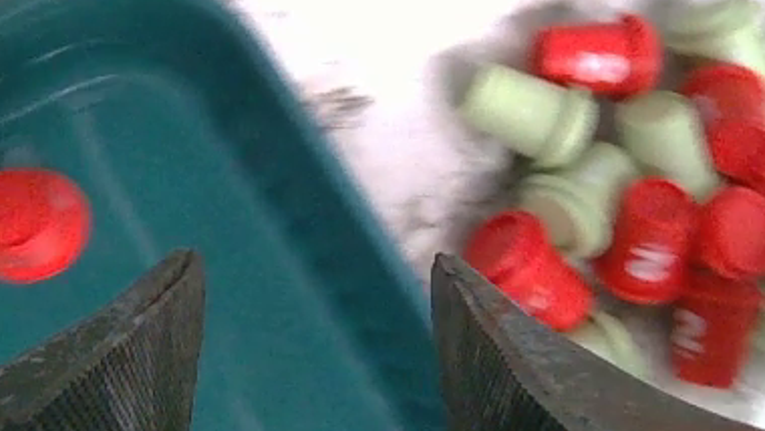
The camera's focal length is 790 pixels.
Find the depth of the green-lidded cup at pixel 542,119. Use inches.
The green-lidded cup at pixel 542,119 sits 11.6 in from the camera.
Am I right that the green-lidded cup at pixel 542,119 is wider than 2.1 in?
nope
Report the longest visible dimension of the green-lidded cup at pixel 542,119. Use inches.
From one end to the other, the green-lidded cup at pixel 542,119 is roughly 1.9 in.
